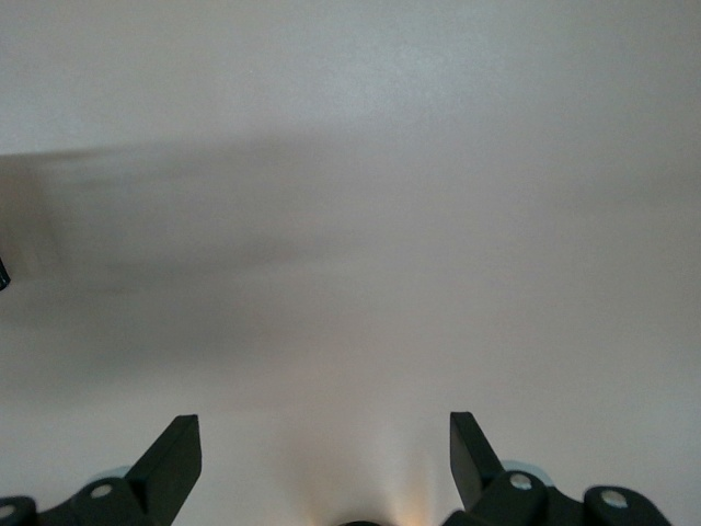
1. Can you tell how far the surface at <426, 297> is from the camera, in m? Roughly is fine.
0.58 m
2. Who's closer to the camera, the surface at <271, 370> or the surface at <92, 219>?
the surface at <92, 219>
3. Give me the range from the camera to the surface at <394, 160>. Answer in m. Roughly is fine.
0.52 m
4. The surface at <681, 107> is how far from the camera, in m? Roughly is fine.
0.51 m
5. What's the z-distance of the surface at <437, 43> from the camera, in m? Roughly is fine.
0.48 m
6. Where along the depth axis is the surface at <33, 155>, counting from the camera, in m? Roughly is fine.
0.49 m
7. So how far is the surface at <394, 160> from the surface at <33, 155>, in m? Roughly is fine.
0.42 m
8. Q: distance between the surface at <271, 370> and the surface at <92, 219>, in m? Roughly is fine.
0.30 m
